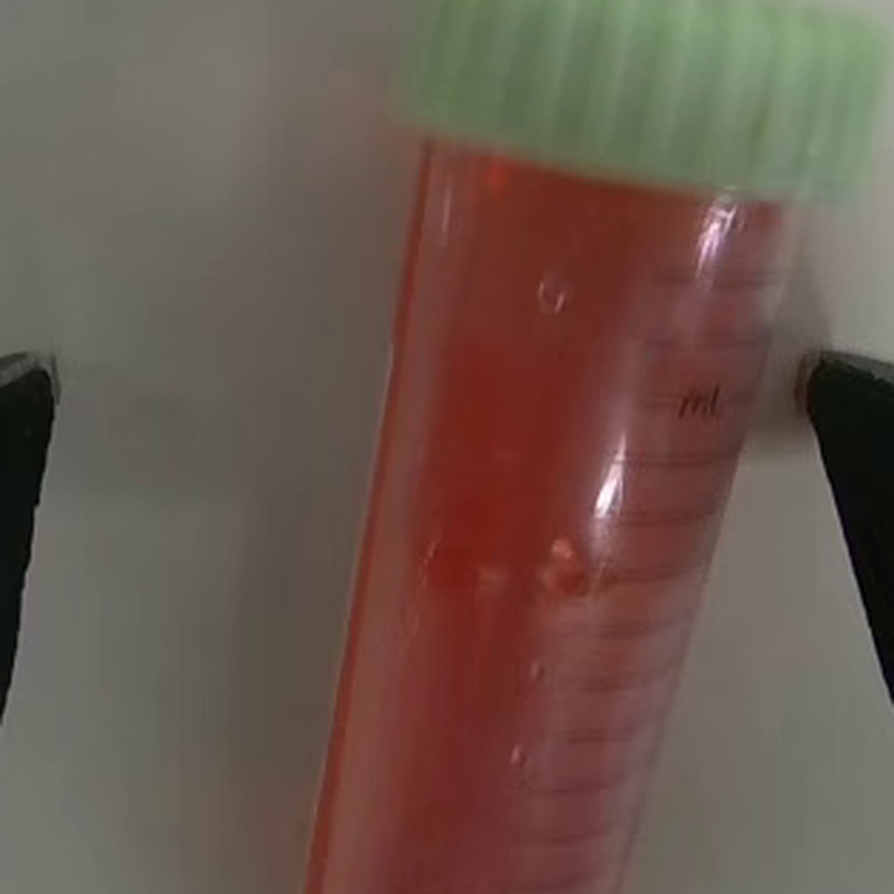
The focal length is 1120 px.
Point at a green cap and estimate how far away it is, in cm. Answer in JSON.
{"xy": [620, 77], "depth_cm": 7.7}
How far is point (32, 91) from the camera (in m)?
0.099
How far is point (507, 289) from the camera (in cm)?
8.3
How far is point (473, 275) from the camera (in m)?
0.085
